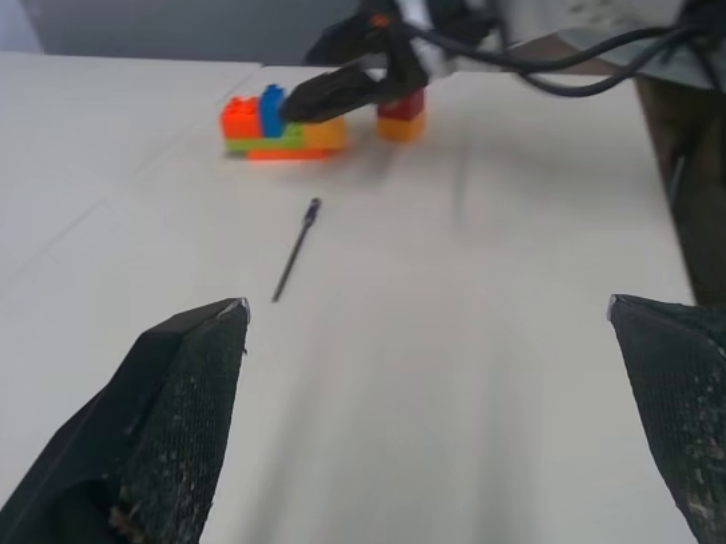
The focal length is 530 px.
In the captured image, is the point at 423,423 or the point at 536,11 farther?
the point at 536,11

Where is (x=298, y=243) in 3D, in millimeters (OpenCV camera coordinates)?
(-39, -17, 326)

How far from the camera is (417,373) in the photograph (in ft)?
0.80

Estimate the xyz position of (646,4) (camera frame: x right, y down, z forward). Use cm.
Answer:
(15.1, -14.3, 27.0)

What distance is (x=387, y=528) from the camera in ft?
0.63

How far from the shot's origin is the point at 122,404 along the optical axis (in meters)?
0.07

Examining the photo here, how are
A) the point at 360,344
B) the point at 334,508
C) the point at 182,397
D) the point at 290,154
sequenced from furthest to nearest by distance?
the point at 290,154 → the point at 360,344 → the point at 334,508 → the point at 182,397

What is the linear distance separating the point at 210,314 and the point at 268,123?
0.34 metres

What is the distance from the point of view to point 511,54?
309 millimetres

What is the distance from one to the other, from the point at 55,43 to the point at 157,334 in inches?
33.87

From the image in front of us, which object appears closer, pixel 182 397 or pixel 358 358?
pixel 182 397

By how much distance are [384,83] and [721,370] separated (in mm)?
292

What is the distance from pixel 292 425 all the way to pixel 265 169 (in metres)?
0.24

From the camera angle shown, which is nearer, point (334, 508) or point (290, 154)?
point (334, 508)

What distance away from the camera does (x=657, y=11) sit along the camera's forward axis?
0.27 metres

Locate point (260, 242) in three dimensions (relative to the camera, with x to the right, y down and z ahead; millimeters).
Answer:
(-64, -18, 333)

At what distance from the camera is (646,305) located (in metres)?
0.09

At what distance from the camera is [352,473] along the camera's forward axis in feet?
0.68

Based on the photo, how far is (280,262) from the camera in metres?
0.32

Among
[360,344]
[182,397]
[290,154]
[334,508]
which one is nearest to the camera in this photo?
[182,397]

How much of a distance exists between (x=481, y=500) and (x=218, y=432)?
5.59 inches

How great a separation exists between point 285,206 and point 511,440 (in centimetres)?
22.2

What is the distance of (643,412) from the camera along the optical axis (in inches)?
3.48
